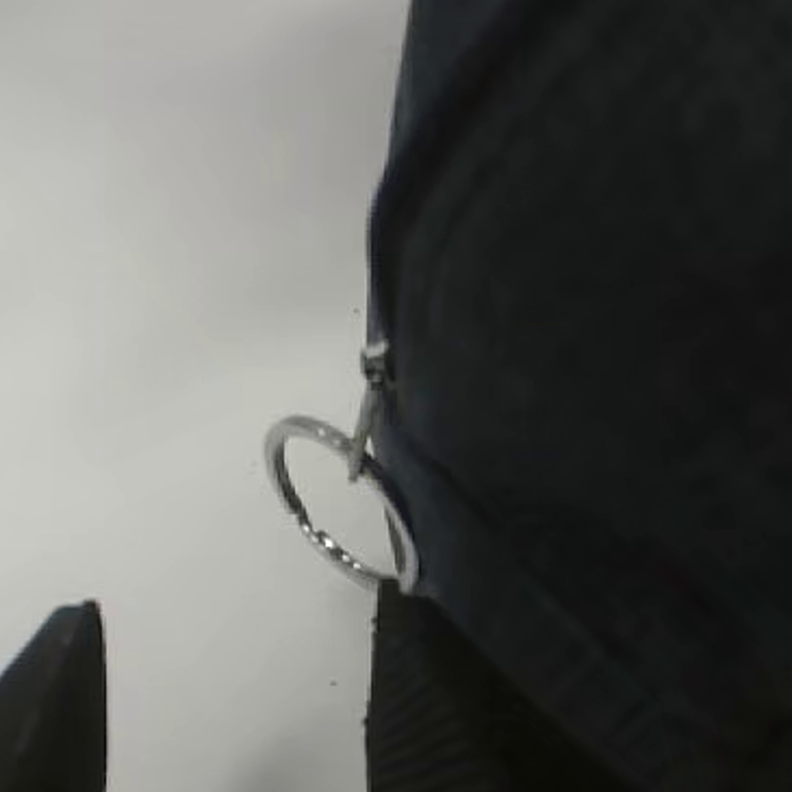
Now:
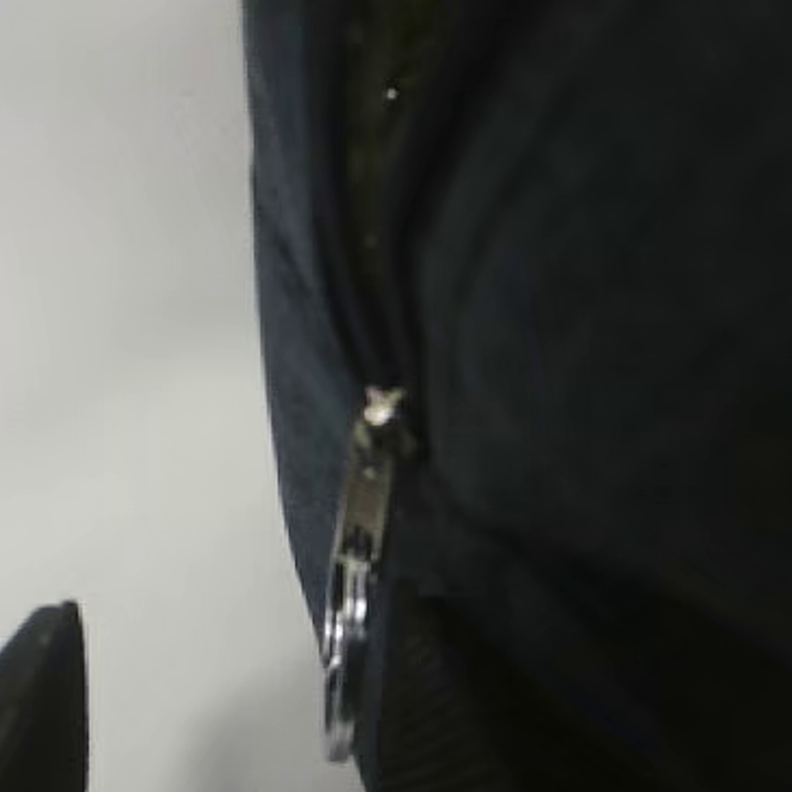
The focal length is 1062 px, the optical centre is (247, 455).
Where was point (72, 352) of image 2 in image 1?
[181, 327]
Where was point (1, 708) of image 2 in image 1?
on the gripper
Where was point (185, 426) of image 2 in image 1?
[277, 391]
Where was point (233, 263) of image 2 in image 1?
[320, 259]
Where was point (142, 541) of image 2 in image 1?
[239, 481]
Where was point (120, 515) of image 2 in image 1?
[221, 460]
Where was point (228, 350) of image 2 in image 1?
[315, 330]
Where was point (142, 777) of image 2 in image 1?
[237, 665]
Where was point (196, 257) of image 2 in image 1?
[288, 252]
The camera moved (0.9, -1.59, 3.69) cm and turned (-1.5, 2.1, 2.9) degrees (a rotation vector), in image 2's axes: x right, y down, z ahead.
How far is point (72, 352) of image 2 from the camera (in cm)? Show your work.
Same point in image 1: (181, 327)
Lens distortion: small
With the camera's turn undone = (181, 327) rotated by (1.5, -2.1, -2.9) degrees = (134, 303)
Shift in x = 134 - 72 = 62 px
Pixels from centre = 134 - 247 = -113 px
Depth = (focal length · move right - pixels from centre · move ahead) / shift = (1062 · 0.9 - (-113) · 3.69) / 62 = (955.8 - (-416.97)) / 62 = 1372.77 / 62 = 22.1 cm
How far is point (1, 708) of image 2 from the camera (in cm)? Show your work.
Same point in image 1: it moves with the camera, so can't triangulate
Estimated depth ≈ 9.2 cm
